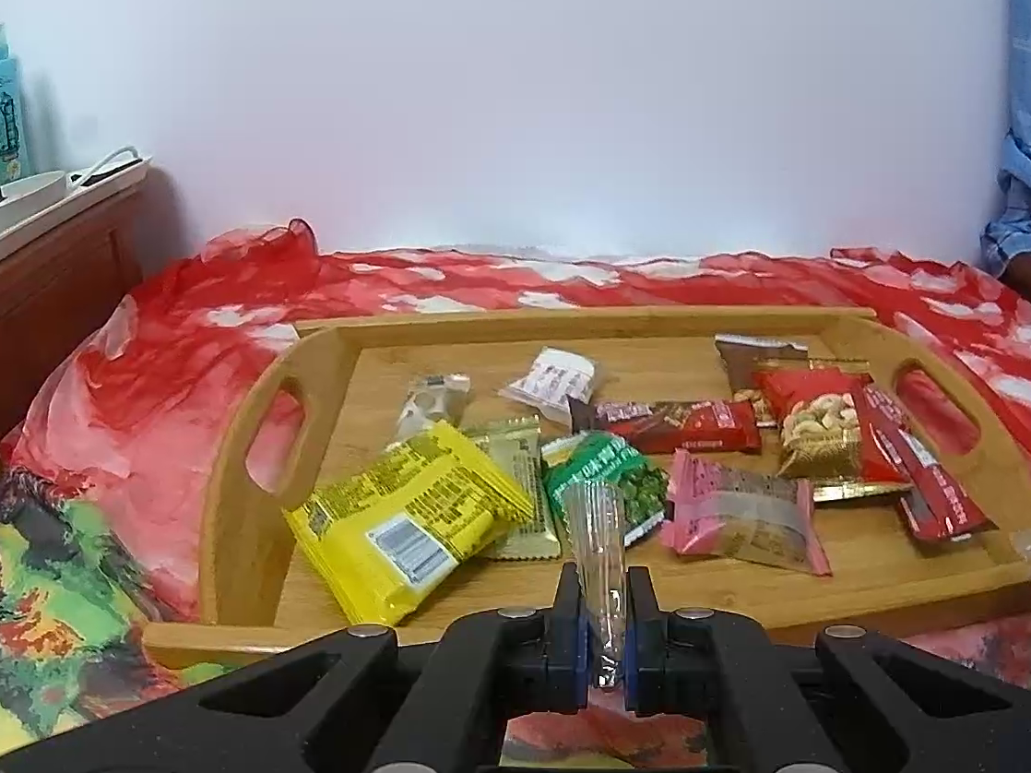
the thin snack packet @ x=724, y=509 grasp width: 3.4 cm
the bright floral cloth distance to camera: 30.5 cm
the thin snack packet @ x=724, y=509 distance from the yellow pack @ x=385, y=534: 12.6 cm
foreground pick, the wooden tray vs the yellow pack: the yellow pack
